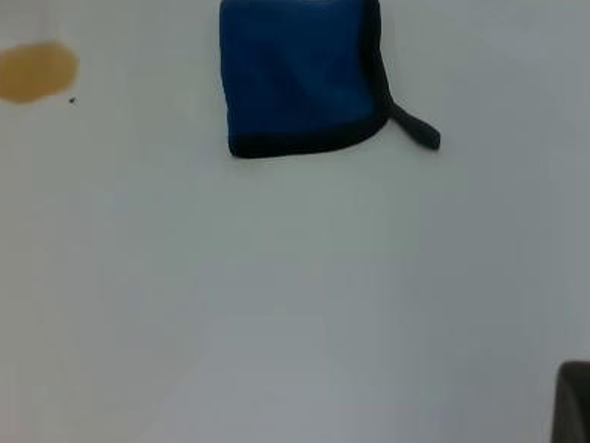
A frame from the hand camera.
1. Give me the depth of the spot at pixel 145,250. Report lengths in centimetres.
53.8 centimetres.
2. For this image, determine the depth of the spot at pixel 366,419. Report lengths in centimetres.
47.9 centimetres.
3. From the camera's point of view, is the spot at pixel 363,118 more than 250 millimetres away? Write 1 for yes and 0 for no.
1
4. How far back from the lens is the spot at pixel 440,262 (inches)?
20.4 inches.
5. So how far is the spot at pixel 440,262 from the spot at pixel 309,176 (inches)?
3.8 inches.
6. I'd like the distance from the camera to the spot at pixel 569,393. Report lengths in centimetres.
11.3 centimetres.
